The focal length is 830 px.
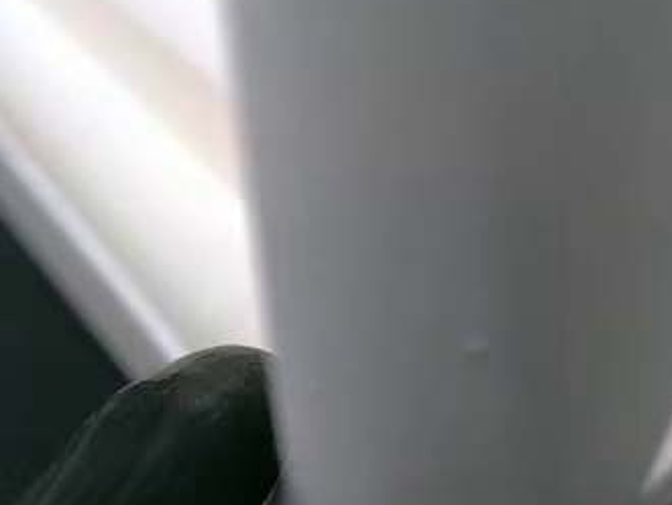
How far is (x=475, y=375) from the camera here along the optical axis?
6.1 cm

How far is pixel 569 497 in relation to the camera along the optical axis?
72 mm

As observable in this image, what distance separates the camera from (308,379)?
0.233ft

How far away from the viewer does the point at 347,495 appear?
0.227 feet

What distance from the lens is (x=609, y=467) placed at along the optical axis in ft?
0.250

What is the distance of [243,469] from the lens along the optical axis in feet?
0.231

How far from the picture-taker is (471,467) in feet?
0.211
